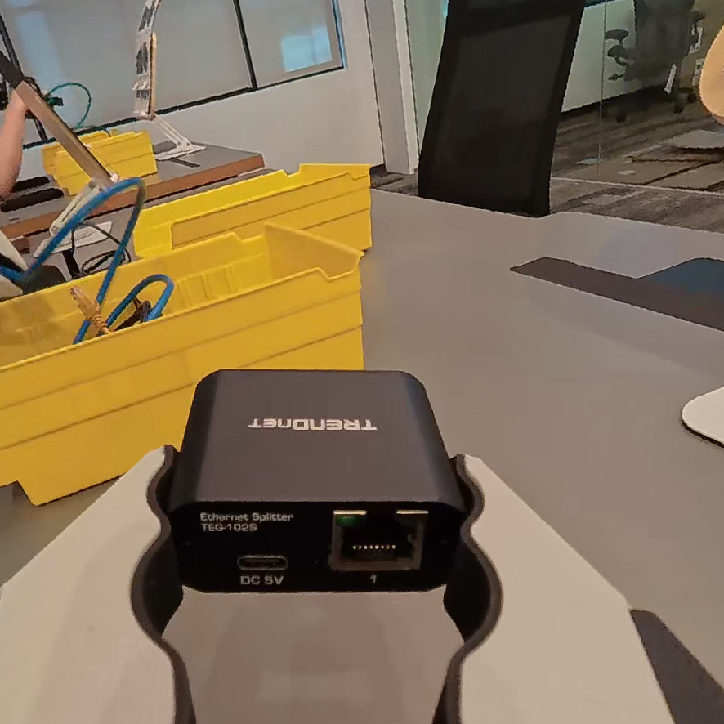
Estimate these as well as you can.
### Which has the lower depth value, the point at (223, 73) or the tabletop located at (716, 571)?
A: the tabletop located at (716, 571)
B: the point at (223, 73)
A: the tabletop located at (716, 571)

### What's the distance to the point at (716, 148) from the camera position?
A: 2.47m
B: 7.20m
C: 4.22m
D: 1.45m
C: 4.22m

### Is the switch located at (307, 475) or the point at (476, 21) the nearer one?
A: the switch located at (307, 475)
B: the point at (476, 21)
A: the switch located at (307, 475)

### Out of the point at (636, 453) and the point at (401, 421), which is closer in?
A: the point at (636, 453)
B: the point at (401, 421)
B: the point at (401, 421)

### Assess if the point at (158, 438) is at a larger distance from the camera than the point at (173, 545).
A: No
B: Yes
B: Yes

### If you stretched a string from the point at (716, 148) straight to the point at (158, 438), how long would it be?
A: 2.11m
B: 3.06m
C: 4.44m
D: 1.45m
C: 4.44m

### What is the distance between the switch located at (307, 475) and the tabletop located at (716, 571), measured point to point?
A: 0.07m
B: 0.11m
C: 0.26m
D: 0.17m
C: 0.26m

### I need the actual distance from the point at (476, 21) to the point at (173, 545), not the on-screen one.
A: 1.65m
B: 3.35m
A: 1.65m

